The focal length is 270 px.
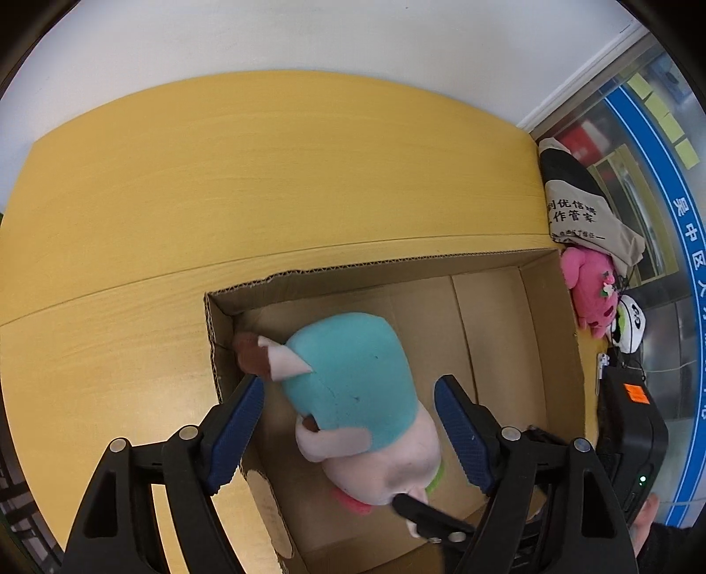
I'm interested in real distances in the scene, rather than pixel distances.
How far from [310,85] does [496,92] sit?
1.700 feet

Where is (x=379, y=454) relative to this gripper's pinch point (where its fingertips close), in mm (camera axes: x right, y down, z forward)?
(20, 64, 27)

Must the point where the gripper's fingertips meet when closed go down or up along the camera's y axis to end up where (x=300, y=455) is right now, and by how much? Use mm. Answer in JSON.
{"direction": "down", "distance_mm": 110}

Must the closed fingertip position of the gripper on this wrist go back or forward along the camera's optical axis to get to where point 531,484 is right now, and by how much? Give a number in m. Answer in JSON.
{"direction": "back", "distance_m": 0.082}

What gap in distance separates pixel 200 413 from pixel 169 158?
30.8 centimetres

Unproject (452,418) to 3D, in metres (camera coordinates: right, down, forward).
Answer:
(0.040, 0.045, 0.094)

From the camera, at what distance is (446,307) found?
316 mm

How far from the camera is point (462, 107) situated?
1.657ft

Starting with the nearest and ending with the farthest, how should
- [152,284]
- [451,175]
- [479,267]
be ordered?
[152,284]
[479,267]
[451,175]

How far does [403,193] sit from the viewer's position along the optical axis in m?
0.35

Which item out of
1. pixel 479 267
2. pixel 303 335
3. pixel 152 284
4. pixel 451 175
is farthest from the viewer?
pixel 451 175

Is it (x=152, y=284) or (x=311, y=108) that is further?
(x=311, y=108)

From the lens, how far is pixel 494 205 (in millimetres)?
420

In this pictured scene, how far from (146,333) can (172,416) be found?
0.08m

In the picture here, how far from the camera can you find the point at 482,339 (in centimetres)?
32.4

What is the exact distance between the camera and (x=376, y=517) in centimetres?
22.9

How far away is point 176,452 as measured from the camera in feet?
0.20

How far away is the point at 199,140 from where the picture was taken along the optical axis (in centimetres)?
27.5

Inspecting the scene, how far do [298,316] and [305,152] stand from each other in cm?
21.9

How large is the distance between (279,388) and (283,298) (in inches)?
3.30

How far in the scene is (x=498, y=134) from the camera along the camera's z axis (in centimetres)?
52.9

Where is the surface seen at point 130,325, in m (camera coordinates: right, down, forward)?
(-0.218, 0.022, 0.208)

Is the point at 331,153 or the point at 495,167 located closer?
the point at 331,153

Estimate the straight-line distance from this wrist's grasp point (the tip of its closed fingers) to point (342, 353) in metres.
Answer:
0.03

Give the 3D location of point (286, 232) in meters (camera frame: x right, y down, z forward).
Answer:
(-0.067, -0.076, 0.283)

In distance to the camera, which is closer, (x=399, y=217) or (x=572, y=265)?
(x=399, y=217)

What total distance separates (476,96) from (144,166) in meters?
0.76
